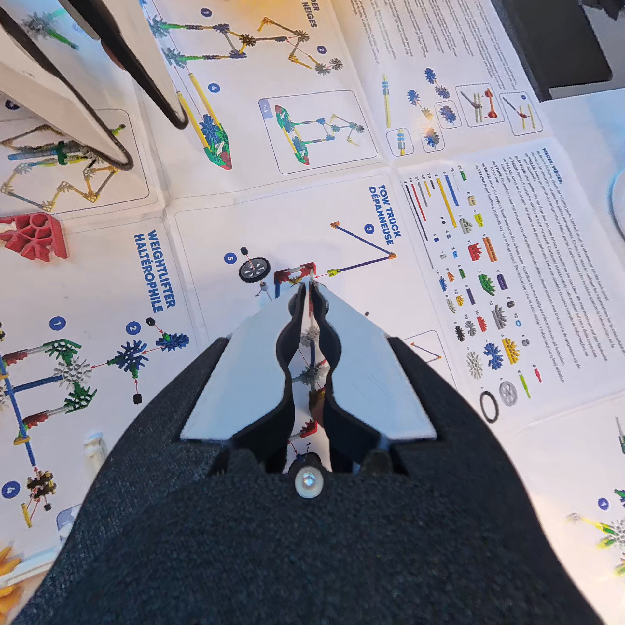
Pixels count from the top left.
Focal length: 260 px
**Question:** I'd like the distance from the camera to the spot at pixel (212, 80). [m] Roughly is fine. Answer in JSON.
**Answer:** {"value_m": 0.16}

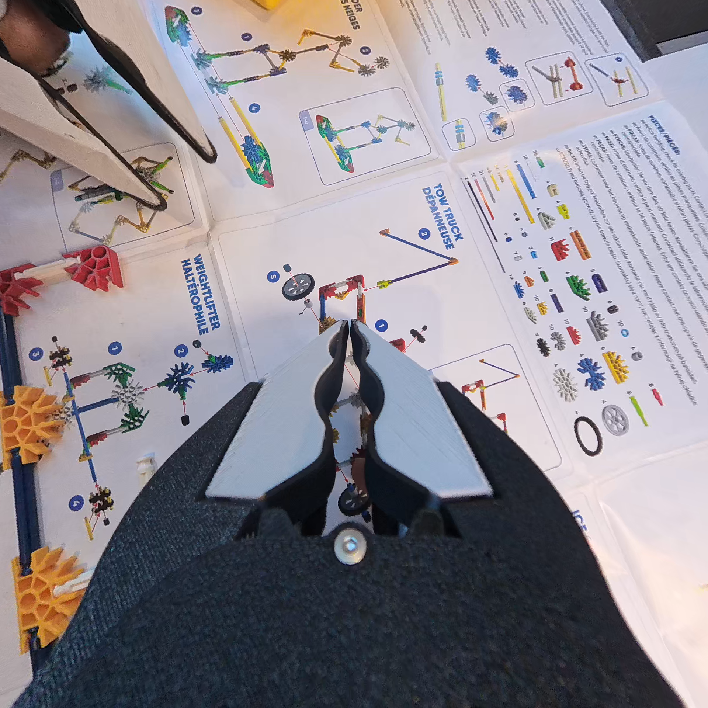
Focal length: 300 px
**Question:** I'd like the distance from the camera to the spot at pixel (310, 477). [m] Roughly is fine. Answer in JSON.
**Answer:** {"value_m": 0.07}

